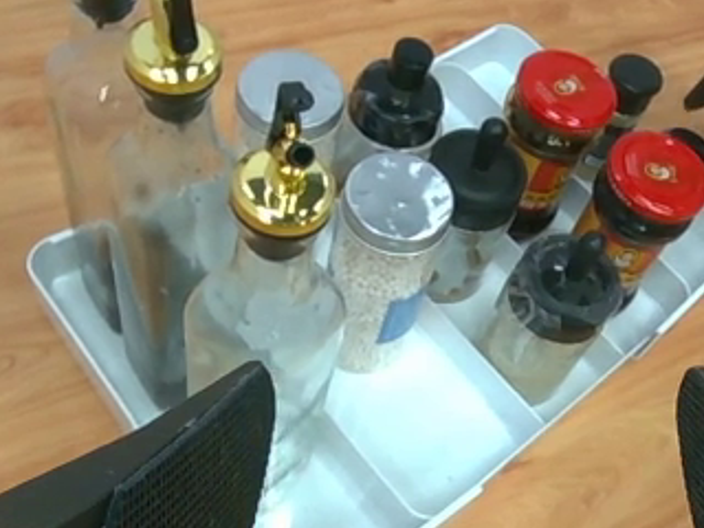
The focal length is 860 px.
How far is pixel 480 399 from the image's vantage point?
551 mm

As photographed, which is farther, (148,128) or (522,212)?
(522,212)

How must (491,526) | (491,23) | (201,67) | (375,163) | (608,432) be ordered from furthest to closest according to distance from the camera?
(491,23), (608,432), (491,526), (375,163), (201,67)

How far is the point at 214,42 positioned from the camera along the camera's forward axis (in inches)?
13.09

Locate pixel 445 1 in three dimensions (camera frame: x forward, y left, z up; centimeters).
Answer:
(76.6, -8.4, 23.5)

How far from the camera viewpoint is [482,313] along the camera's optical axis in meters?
0.589

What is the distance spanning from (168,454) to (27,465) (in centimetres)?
43.4

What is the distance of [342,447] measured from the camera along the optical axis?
50.4cm

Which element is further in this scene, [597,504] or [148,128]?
[597,504]

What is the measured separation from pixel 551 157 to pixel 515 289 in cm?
10.5

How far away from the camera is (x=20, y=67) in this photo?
656mm

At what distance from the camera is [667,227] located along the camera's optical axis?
19.38 inches

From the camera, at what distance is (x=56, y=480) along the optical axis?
101 millimetres

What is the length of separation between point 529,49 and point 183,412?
0.628 meters

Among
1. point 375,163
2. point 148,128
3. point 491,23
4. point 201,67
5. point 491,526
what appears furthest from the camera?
point 491,23

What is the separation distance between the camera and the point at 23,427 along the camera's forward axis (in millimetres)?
513

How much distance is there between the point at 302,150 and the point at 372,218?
0.543 ft

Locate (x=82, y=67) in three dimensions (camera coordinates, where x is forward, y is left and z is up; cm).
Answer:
(38.6, 11.3, 8.4)

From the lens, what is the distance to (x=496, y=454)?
0.533 metres

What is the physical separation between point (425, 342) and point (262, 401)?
427 millimetres

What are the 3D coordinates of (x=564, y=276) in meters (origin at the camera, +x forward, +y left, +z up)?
(0.476, -0.120, -0.007)

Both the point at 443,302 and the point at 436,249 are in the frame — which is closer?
the point at 436,249

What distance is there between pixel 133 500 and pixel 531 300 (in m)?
0.395
